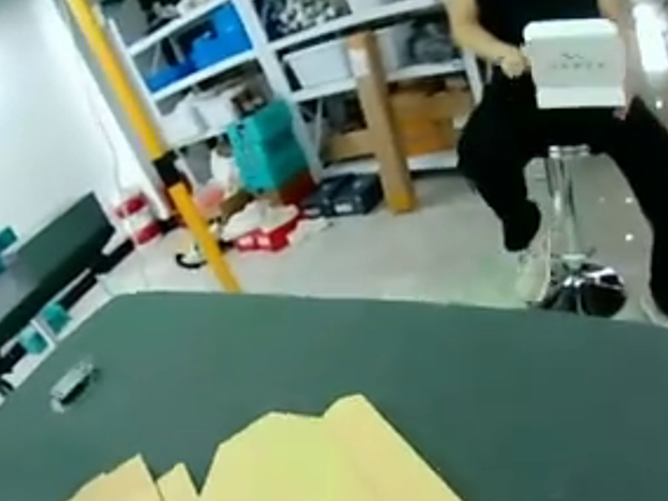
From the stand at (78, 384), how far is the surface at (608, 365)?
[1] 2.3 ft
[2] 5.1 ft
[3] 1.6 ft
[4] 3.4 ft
1
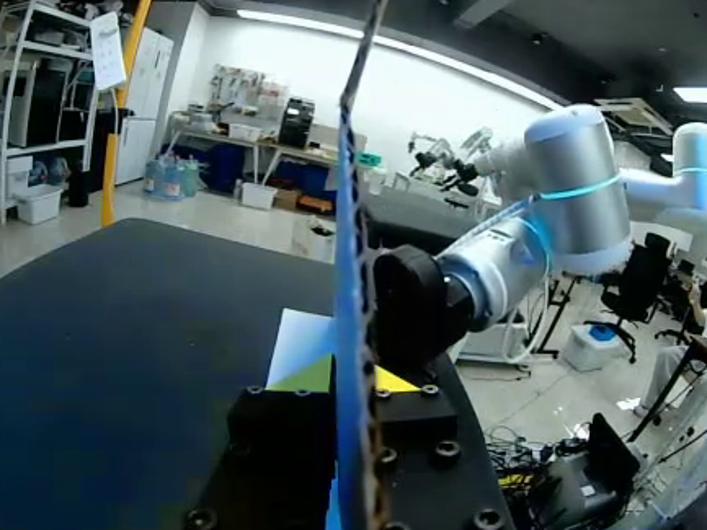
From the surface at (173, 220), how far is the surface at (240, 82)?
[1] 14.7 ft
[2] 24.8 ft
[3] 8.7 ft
3
